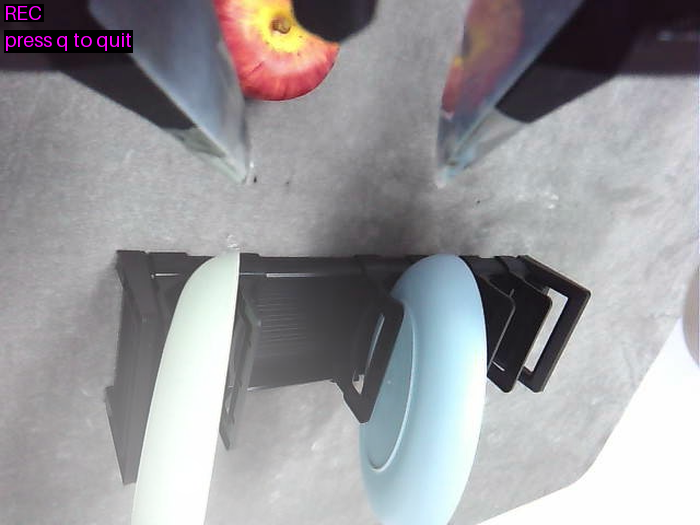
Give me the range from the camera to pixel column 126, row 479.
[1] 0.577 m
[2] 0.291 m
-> [2]
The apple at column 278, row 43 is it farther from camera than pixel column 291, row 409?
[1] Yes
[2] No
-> [2]
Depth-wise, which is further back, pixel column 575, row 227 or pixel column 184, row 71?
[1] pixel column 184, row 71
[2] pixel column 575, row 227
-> [2]
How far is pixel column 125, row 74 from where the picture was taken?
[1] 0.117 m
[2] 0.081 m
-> [2]
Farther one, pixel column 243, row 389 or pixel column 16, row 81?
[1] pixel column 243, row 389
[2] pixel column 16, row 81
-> [1]
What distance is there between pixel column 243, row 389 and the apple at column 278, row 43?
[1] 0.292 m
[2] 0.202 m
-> [2]
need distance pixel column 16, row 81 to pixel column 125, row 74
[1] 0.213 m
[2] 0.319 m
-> [1]
